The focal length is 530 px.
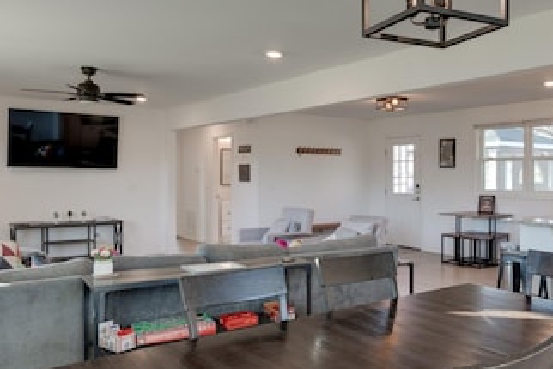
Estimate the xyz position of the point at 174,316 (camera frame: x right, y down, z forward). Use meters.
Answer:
(-0.60, 0.82, 3.45)

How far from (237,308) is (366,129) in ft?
22.9

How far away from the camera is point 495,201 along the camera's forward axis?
25.3 ft

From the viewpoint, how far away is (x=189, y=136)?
37.0 ft

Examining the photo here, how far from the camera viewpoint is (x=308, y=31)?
3.99m

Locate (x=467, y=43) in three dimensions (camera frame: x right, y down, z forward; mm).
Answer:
(1429, -1052, 3740)

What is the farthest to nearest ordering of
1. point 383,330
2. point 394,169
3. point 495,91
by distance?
point 394,169, point 495,91, point 383,330

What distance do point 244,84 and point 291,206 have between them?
125 inches

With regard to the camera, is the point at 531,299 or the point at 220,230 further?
the point at 220,230

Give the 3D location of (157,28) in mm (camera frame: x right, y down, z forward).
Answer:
(-847, -1159, 4129)

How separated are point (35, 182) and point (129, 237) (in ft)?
5.01

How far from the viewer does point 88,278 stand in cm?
319

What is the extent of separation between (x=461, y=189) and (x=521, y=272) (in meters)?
3.95

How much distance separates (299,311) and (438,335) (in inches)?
86.0

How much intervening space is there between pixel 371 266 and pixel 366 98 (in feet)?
9.17

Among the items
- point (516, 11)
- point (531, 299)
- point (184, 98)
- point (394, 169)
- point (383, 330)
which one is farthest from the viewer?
point (394, 169)

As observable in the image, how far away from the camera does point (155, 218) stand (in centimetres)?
894

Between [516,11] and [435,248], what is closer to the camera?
[516,11]

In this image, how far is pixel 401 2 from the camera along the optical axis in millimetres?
3316

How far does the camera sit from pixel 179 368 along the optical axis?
5.35ft

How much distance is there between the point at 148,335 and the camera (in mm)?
3102

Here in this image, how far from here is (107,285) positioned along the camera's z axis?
9.86ft

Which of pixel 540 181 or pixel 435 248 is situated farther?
pixel 435 248
